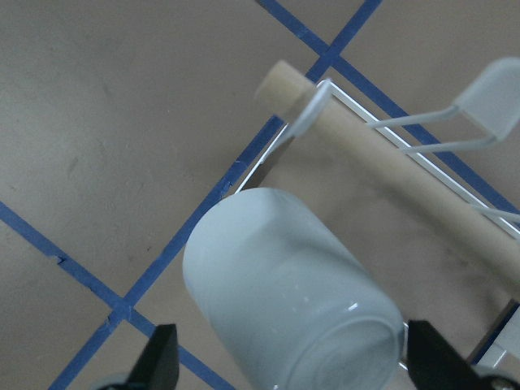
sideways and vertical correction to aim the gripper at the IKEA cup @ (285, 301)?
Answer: 0.4 cm to the left and 2.5 cm up.
